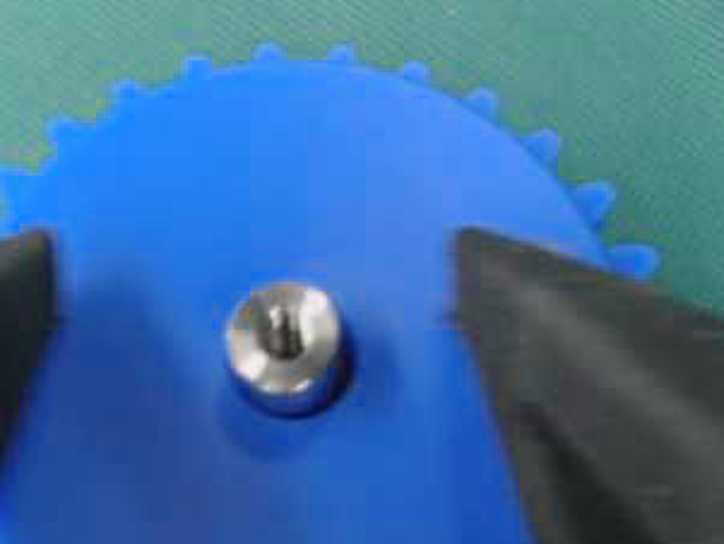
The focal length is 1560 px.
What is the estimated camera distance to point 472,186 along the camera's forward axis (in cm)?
16.3

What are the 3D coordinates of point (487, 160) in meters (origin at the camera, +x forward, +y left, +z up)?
(0.165, -0.013, 0.012)

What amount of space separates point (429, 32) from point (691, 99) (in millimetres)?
36

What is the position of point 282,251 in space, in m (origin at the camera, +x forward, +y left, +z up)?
(0.158, 0.008, 0.002)

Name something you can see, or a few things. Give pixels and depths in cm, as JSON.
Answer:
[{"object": "silvery shaft", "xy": [285, 347], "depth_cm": 15.0}]

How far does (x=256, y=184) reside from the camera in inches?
6.35

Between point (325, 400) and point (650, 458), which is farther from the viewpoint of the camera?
point (325, 400)

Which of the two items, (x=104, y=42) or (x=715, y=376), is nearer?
(x=715, y=376)

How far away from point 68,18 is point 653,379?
0.394 ft

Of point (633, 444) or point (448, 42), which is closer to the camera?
point (633, 444)

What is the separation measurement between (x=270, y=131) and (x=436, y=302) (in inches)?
1.00

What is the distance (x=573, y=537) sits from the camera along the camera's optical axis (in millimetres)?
135

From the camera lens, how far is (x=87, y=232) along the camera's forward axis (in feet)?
0.520

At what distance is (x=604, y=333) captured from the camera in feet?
0.400

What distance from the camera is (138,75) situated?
0.672 feet

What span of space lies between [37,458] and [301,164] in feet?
0.132

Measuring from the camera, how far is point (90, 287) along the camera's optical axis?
0.513 feet

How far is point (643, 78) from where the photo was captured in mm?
208
